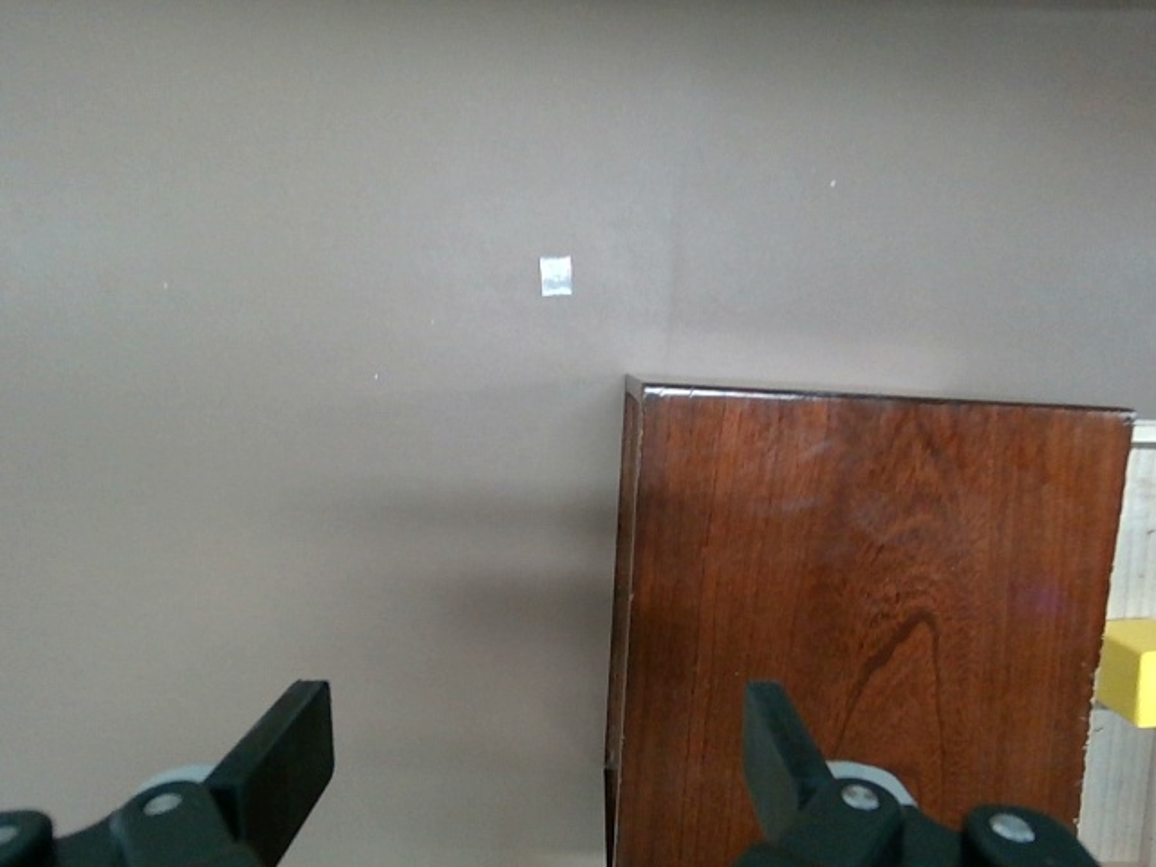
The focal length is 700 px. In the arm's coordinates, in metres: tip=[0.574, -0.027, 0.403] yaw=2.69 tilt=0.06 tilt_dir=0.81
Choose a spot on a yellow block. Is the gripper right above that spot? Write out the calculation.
Yellow block: at (1126, 687)
Going straight down, the gripper lands at: (580, 445)
Gap right in the image ≈ 0.337 m
Gap up in the image ≈ -0.133 m
Image right, in the arm's axes = (cos(yaw), sin(yaw)) = (cos(2.69), sin(2.69)) = (-0.900, 0.436)
Image up, in the arm's axes = (-sin(yaw), cos(yaw)) = (-0.436, -0.900)
Move = gap right * image right + gap up * image up = 0.337 * (-0.900, 0.436) + (-0.133) * (-0.436, -0.900) = (-0.245, 0.267) m
Target = tip + move = (0.574, -0.027) + (-0.245, 0.267) = (0.329, 0.240) m
Distance to move = sqrt((-0.245)^2 + 0.267^2) = 0.362 m
Lined up (within 0.02 m)? 0.362 >= 0.02, so no
